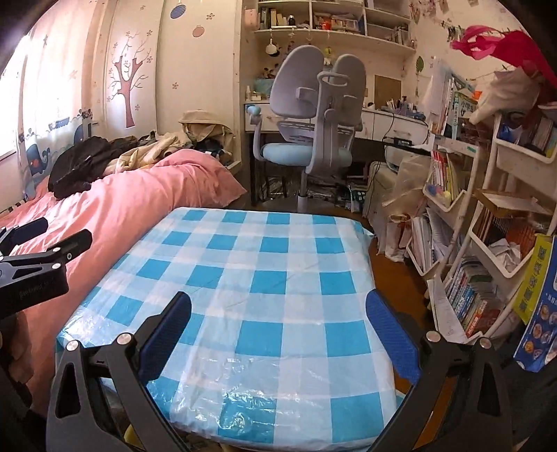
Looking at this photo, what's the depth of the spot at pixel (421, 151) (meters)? About 0.843 m.
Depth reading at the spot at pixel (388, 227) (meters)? About 1.029 m.
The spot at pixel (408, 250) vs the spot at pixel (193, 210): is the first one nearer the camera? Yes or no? No.
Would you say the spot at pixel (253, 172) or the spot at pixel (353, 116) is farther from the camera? The spot at pixel (253, 172).
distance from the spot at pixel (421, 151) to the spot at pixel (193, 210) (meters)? About 1.055 m.
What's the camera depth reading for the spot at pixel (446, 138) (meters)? About 0.627 m.
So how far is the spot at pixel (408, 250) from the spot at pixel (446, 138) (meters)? About 0.583 m.
